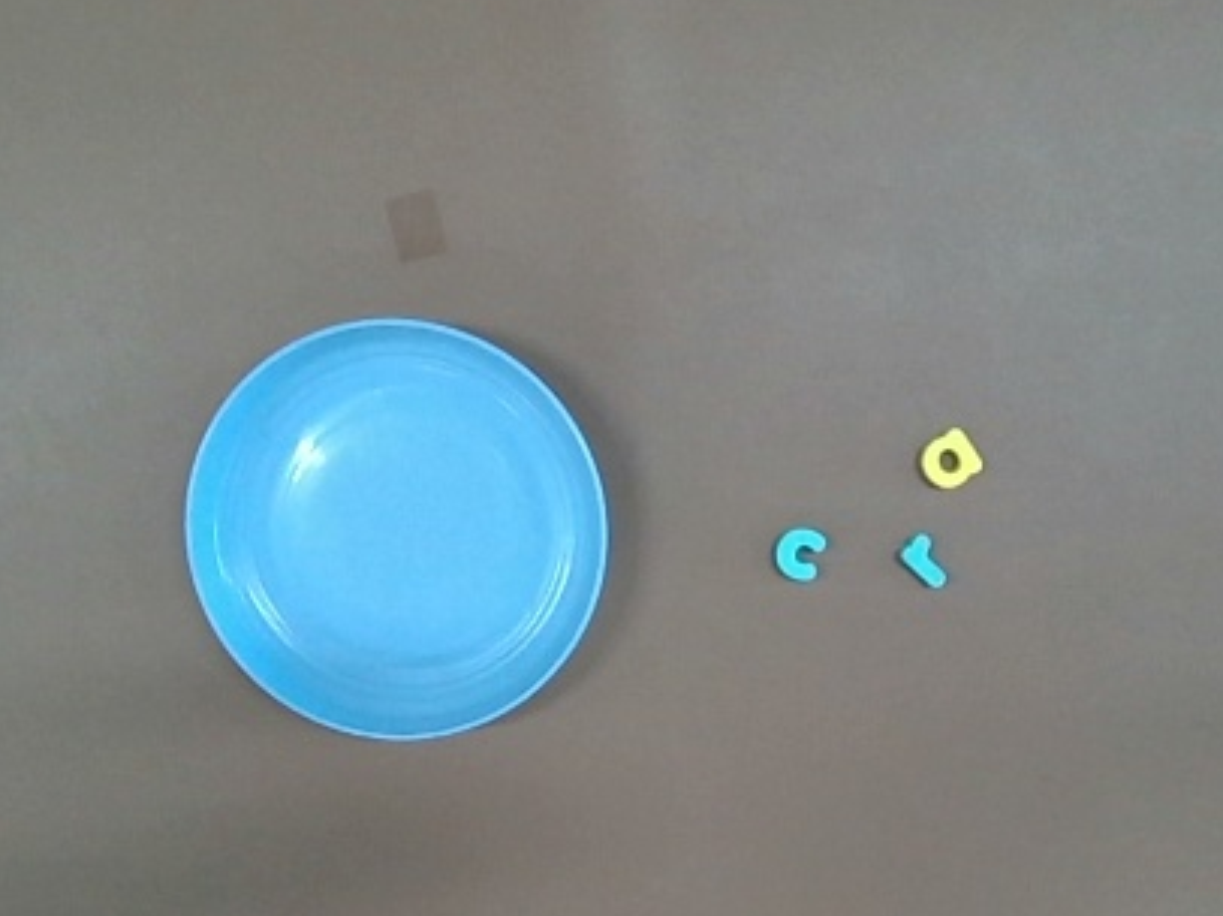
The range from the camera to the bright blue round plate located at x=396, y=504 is 56.3 cm.
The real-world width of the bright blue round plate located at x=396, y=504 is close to 19.6 cm.
